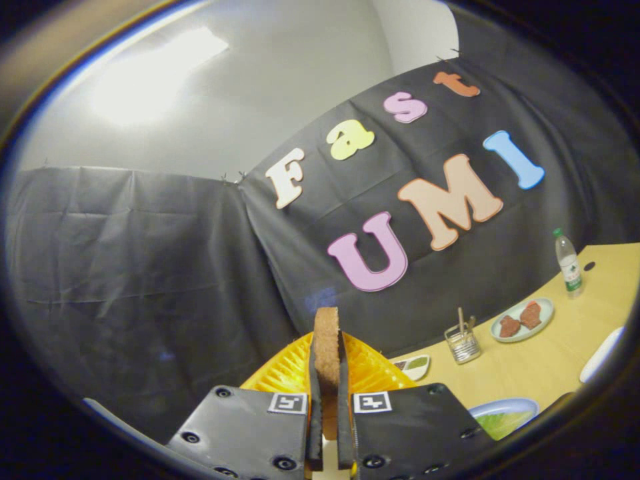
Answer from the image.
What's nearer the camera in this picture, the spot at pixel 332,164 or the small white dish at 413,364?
The small white dish at 413,364.
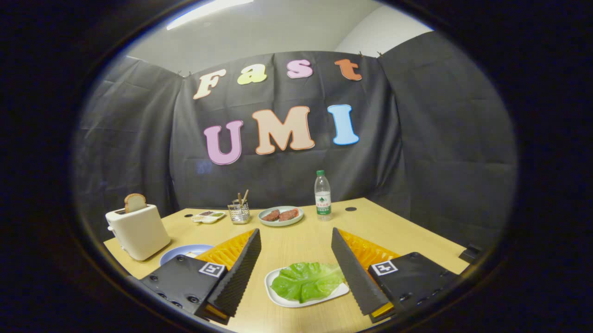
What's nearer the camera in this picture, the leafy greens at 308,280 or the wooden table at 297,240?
The leafy greens.
